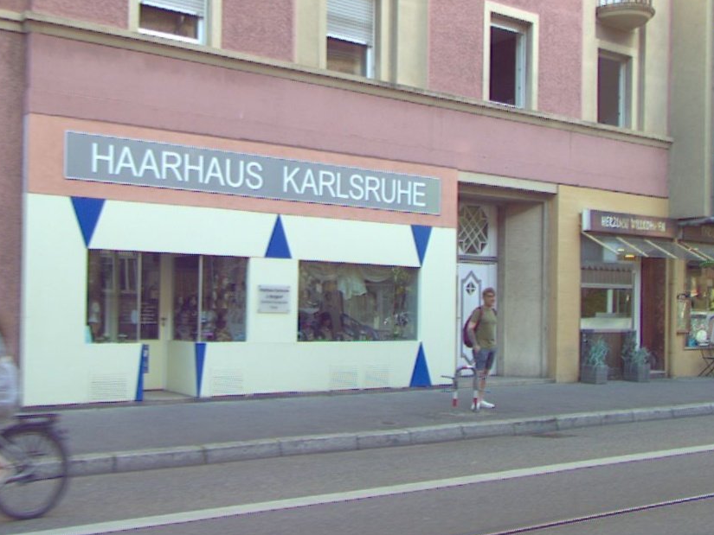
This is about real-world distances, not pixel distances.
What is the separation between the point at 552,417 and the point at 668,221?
853cm

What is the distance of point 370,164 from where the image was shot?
47.4 feet

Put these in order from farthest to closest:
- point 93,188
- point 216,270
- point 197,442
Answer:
point 216,270 → point 93,188 → point 197,442

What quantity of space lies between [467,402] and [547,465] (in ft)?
13.4

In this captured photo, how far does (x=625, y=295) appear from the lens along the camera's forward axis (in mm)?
19996

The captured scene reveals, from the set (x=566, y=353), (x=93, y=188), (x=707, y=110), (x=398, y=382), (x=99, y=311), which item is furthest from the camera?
(x=99, y=311)

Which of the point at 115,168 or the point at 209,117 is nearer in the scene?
the point at 115,168

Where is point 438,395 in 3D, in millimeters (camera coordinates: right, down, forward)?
(1191, 1905, 13601)

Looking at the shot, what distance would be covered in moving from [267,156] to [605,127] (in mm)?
8565

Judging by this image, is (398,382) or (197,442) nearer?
(197,442)

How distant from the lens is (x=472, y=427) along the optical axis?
1167 centimetres

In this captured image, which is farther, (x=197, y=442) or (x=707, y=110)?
(x=707, y=110)

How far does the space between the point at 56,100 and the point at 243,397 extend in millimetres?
4768

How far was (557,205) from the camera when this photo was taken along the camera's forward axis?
1772cm

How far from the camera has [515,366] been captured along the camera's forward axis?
1753 centimetres

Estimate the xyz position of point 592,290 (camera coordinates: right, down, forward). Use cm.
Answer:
(495, 51, 1978)

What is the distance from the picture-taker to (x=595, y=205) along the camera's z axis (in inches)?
719

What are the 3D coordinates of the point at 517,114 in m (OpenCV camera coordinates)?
(2.89, -2.74, 16.96)

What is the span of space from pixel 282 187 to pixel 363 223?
1752mm

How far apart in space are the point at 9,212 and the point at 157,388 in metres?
3.41

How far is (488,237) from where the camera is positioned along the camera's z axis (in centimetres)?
1767

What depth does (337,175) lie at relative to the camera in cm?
1395

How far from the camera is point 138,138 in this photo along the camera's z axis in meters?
11.5
